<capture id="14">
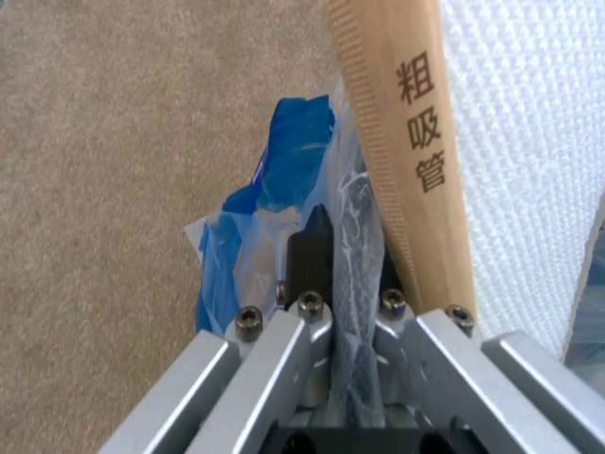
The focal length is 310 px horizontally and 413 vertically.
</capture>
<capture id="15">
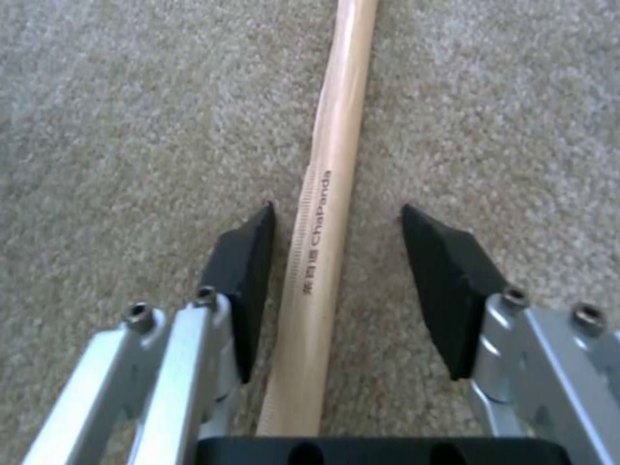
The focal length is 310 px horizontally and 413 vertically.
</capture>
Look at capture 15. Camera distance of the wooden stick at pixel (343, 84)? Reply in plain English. The distance between the camera and the wooden stick at pixel (343, 84) comes out to 138 mm.
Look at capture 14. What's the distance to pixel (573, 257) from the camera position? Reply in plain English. In camera coordinates, pixel (573, 257) has a depth of 139 mm.
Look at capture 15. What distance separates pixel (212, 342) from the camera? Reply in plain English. The distance from the camera to pixel (212, 342) is 74 mm.
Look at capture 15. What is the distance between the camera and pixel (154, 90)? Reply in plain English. The camera sees pixel (154, 90) at a depth of 163 mm.
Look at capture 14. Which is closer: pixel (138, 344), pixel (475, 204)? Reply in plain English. Measured from the camera, the closer of pixel (138, 344) and pixel (475, 204) is pixel (475, 204).
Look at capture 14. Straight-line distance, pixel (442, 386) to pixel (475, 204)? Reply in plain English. Measured in 3D, the distance from pixel (442, 386) to pixel (475, 204) is 60 mm.
